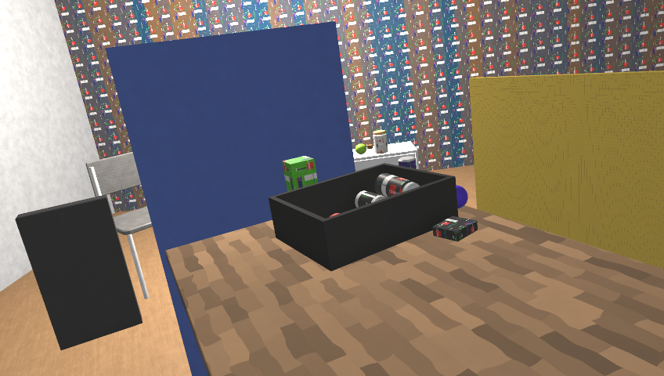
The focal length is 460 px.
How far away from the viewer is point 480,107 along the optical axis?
5.494ft

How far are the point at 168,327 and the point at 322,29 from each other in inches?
69.48

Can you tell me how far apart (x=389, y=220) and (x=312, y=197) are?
292 millimetres

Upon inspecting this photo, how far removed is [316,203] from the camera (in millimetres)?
1329

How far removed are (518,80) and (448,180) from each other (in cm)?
54.0

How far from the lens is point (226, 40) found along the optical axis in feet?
5.318

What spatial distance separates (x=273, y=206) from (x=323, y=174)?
2.154 ft

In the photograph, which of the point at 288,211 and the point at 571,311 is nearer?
the point at 571,311

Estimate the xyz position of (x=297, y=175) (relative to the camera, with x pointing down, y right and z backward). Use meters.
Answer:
(-0.035, -0.099, -1.322)

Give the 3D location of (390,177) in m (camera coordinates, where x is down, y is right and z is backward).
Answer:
(-0.029, 0.162, -1.282)

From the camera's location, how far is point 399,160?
55.11 inches

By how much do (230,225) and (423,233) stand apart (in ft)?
2.775

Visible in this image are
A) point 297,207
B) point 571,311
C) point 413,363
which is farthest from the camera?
point 297,207

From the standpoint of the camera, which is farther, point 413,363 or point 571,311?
point 571,311

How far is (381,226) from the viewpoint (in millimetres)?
1097

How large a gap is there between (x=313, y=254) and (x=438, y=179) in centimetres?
39.7

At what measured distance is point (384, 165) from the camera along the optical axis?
143.1 centimetres

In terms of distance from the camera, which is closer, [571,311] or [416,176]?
[571,311]

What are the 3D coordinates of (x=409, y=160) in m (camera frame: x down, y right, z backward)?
(-0.081, 0.233, -1.385)

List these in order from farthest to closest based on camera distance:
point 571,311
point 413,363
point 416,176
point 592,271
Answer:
point 416,176
point 592,271
point 571,311
point 413,363

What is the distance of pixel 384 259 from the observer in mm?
1061

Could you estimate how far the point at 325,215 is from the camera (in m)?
1.351

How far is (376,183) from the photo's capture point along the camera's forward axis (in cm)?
130.9
